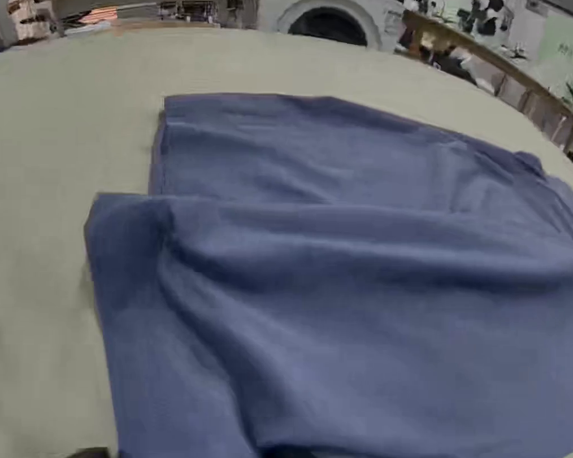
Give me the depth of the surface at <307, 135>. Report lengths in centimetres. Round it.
29 centimetres
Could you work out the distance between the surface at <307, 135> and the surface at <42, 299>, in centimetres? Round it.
25 centimetres
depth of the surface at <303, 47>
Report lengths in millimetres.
654 millimetres
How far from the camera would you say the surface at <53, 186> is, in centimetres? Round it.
17 centimetres
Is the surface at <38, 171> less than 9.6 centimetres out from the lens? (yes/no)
No
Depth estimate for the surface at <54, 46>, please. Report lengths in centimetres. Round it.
55 centimetres
